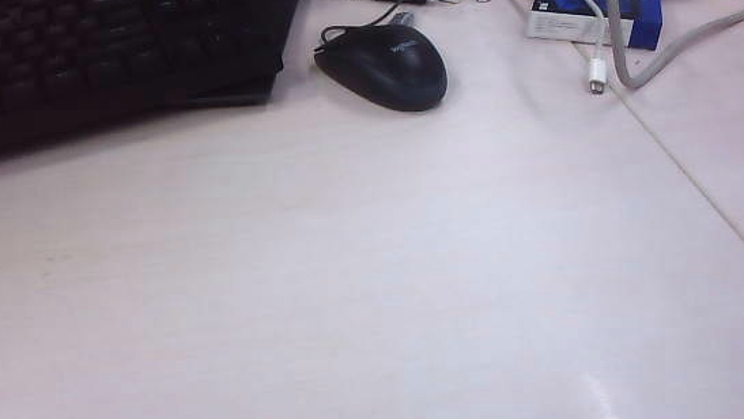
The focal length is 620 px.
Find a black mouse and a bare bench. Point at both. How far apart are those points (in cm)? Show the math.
Black mouse: pixel (386, 64), depth ≈ 39.4 cm
Bare bench: pixel (397, 279), depth ≈ 28.6 cm
Offset in the image plane ≈ 12.4 cm
Depth offset = 39.4 − 28.6 = 10.8 cm
Total distance = √(offset in the image plane² + depth offset²) = √(12.4² + 10.8²) = 16.4 cm
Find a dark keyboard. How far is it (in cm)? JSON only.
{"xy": [83, 34], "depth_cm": 39.8}
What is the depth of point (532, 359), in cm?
24.9
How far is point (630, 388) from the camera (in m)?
0.238
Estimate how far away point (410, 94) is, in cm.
39.4
